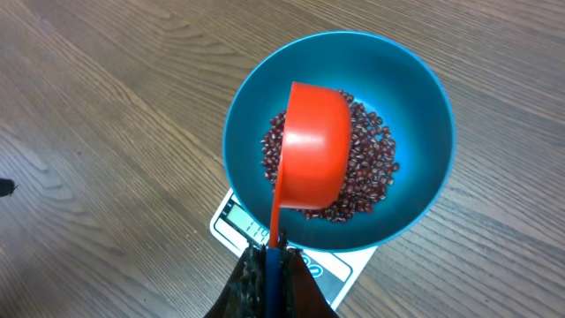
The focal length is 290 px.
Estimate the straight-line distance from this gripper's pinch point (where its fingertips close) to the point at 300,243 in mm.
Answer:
109

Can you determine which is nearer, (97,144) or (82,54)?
(97,144)

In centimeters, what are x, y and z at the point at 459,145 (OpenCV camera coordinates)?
(17.6, -1.2, 27.9)

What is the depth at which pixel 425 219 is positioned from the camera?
0.273 metres

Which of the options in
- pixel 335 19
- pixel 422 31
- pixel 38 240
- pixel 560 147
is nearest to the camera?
pixel 560 147

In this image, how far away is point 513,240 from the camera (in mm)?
252

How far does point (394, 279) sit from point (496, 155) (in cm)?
15.3

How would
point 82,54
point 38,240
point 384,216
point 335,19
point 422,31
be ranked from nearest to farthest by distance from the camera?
point 384,216
point 422,31
point 335,19
point 38,240
point 82,54

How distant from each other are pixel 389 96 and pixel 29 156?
1.641 feet

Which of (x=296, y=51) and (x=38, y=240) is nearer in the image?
(x=296, y=51)

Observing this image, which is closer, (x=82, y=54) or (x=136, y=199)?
(x=136, y=199)

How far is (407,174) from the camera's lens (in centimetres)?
23.9

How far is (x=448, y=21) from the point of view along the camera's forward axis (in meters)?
0.309

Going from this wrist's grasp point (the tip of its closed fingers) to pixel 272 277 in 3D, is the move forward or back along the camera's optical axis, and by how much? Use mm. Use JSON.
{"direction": "back", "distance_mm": 19}

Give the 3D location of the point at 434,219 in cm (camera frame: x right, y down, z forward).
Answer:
(14.7, 5.9, 27.1)

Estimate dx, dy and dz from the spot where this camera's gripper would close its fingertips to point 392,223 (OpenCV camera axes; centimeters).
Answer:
(8.1, 1.2, 11.2)

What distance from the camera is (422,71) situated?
20.3 centimetres

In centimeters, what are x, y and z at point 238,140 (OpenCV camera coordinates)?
(-3.5, -1.5, 24.6)

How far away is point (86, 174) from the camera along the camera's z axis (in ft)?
1.269

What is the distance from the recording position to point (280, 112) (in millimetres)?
278

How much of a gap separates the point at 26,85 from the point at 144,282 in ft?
1.256

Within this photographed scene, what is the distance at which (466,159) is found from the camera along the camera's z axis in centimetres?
27.5

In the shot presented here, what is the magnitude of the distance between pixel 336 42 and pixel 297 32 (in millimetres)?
139

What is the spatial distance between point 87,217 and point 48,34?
1.079 ft

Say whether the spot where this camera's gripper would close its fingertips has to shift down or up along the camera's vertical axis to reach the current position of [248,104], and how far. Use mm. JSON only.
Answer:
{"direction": "up", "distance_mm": 81}

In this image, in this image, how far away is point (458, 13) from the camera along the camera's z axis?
0.309m

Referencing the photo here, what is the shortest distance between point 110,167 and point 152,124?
0.080 metres
